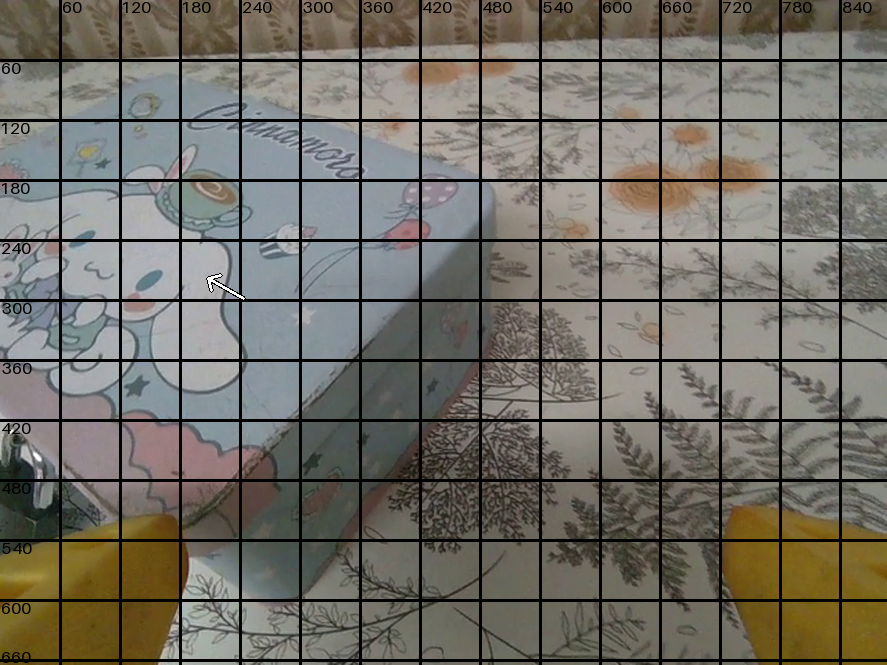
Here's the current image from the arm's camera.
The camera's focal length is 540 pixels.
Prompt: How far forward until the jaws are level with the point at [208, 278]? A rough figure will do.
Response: 70 mm

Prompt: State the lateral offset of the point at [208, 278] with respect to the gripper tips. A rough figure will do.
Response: 66 mm to the left

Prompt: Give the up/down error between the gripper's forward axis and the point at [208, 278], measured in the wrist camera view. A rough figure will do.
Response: 23 mm up

